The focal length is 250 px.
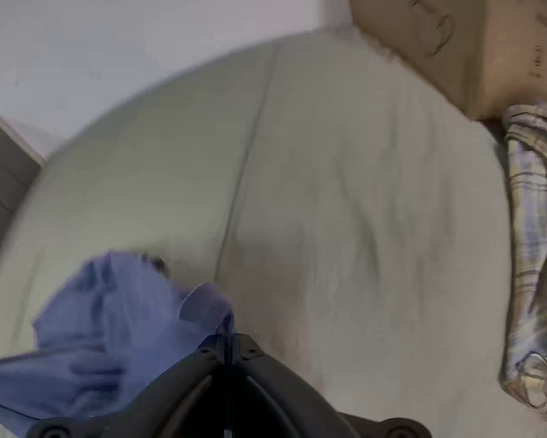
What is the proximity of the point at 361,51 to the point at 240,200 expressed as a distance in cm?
50.7

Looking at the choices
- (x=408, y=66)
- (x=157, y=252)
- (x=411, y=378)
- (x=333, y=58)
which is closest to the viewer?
(x=411, y=378)

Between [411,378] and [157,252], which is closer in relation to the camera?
[411,378]

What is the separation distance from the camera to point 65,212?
460 mm

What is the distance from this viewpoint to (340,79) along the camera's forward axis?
439 millimetres

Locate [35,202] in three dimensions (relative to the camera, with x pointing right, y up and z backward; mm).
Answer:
(-848, 78, -600)

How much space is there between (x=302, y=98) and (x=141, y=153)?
35.5 centimetres

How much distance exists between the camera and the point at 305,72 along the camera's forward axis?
0.487 meters

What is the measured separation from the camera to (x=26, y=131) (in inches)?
28.62

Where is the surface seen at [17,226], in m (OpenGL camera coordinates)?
(-0.934, -0.010, -0.568)

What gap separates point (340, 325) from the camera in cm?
21.1

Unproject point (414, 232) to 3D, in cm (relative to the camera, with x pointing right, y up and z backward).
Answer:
(15.3, -1.2, -24.2)

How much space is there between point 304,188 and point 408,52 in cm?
45.5

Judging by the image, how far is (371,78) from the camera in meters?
0.423

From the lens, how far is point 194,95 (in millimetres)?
573

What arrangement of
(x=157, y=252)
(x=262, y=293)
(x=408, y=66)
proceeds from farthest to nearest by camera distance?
(x=408, y=66) → (x=157, y=252) → (x=262, y=293)

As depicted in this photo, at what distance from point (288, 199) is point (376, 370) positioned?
0.211 meters

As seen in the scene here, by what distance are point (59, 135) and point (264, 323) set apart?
124.6 cm

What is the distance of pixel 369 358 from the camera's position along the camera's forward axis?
0.189 metres

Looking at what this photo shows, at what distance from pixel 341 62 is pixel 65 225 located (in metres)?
0.736

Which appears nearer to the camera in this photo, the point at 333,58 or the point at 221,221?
the point at 221,221

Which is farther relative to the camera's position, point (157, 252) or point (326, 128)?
point (326, 128)

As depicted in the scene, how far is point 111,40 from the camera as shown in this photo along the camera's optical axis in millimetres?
584
